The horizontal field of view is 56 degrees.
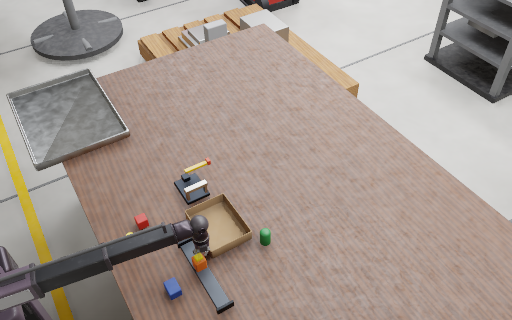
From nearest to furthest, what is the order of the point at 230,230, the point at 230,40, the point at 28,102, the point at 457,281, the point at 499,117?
the point at 457,281 → the point at 230,230 → the point at 28,102 → the point at 230,40 → the point at 499,117

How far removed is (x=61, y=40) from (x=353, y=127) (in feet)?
10.948

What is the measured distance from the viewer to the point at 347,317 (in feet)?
6.073

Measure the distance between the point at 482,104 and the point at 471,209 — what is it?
2.196 meters

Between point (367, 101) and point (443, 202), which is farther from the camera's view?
point (367, 101)

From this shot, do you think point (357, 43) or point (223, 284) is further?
point (357, 43)

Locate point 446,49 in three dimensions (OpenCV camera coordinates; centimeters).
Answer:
(180.2, -104.5, 458.8)

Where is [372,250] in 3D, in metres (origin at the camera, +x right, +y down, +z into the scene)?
(0.496, 0.385, 2.063)

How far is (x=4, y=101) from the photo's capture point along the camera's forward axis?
13.903 ft

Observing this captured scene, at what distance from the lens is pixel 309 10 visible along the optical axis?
527.4 centimetres

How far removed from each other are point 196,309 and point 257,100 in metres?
1.327

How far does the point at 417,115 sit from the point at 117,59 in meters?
2.813

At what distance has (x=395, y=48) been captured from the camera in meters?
4.709

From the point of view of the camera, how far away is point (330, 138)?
2.565 m

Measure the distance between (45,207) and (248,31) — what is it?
1.866m

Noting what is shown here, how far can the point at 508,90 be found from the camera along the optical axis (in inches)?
162.36

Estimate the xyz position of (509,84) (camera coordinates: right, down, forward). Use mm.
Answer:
(2187, -651, 4183)

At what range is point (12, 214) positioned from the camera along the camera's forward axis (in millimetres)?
3337

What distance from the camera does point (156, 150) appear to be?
8.288 feet

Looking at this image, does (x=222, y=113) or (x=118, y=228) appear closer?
(x=118, y=228)

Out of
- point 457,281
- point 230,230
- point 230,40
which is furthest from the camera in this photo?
point 230,40

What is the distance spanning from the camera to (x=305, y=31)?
496.6 cm

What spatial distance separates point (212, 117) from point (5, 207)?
1.745 metres
